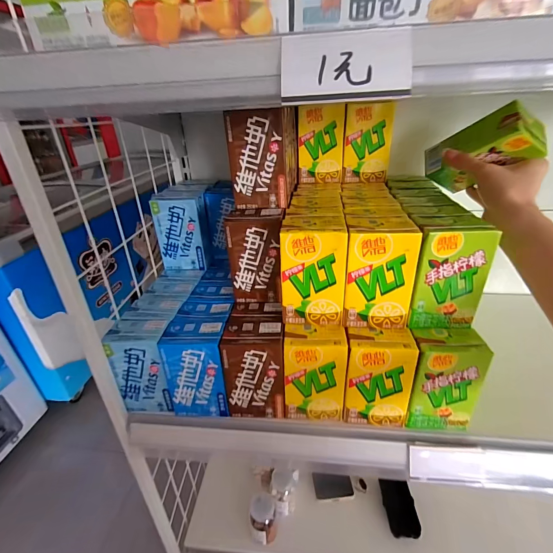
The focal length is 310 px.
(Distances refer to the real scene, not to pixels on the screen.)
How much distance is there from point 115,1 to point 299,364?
0.334 metres

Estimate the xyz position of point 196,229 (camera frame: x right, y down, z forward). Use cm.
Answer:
(-11.2, -6.6, 43.8)

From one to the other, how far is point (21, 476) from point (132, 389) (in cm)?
130.0

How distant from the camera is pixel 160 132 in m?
0.465

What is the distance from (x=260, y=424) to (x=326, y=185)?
1.111 ft

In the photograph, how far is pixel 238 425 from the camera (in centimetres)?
36.7

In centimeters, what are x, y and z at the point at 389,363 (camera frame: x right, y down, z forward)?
(11.1, 8.6, 30.8)

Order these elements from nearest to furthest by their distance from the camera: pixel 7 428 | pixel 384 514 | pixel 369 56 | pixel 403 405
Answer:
pixel 369 56 < pixel 403 405 < pixel 384 514 < pixel 7 428

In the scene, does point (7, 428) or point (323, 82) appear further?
point (7, 428)

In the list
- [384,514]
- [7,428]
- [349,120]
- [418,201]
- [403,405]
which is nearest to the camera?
[403,405]

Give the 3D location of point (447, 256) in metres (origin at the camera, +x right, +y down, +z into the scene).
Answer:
(0.158, -0.019, 0.288)

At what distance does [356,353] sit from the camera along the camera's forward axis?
1.004 feet

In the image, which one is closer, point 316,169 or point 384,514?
point 316,169

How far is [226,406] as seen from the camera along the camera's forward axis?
0.355 metres

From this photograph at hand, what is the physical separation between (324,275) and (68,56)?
0.898 ft

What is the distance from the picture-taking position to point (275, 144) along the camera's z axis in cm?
33.7

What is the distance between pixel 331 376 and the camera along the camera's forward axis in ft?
1.070

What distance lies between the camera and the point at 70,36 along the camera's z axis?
0.236 meters

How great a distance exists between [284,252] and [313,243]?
0.028 metres

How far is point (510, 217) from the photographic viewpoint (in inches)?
11.84

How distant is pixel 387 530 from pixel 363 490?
69 mm

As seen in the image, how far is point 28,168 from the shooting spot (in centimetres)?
24.1

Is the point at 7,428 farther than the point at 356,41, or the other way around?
the point at 7,428
